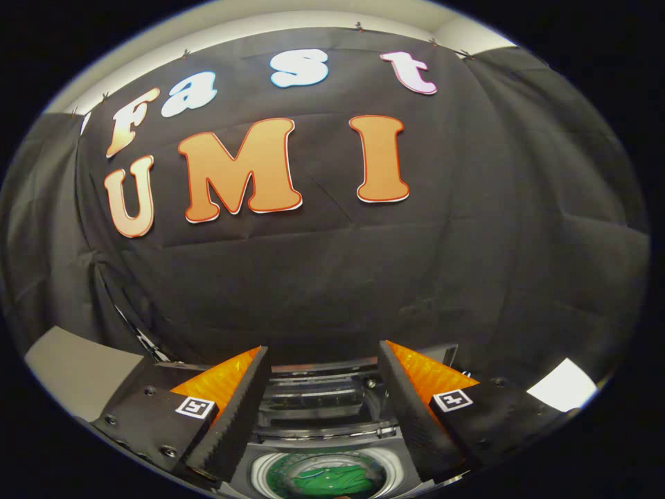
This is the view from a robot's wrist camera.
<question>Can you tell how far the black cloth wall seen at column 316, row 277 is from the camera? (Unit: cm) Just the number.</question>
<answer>72.1</answer>
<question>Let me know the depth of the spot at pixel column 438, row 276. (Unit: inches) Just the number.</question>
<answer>29.5</answer>
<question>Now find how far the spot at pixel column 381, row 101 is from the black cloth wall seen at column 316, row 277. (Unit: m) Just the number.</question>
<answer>0.724</answer>
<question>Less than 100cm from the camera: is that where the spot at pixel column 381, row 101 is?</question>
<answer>Yes.</answer>
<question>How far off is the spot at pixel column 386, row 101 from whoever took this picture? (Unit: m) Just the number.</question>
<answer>0.599</answer>
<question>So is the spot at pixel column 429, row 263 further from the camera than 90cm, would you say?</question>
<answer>No.</answer>
